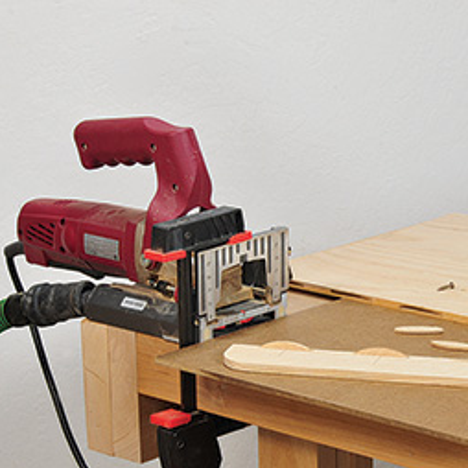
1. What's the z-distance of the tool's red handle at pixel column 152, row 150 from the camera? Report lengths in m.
2.07 meters
